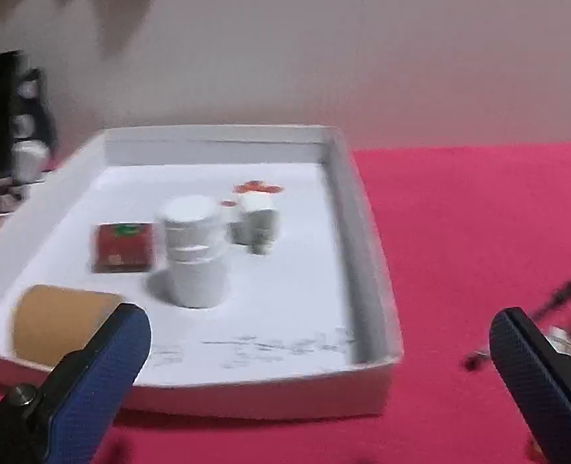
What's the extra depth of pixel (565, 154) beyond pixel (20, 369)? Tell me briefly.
The gap is 0.275 metres.
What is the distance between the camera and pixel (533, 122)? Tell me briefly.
Depth: 0.451 metres.
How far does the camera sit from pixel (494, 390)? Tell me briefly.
0.179 metres from the camera.
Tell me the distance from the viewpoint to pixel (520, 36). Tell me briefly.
It's about 0.395 metres away.
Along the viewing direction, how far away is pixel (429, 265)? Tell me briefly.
Pixel (429, 265) sits about 0.271 metres away.
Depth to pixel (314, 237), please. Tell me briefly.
Roughly 0.305 metres from the viewpoint.
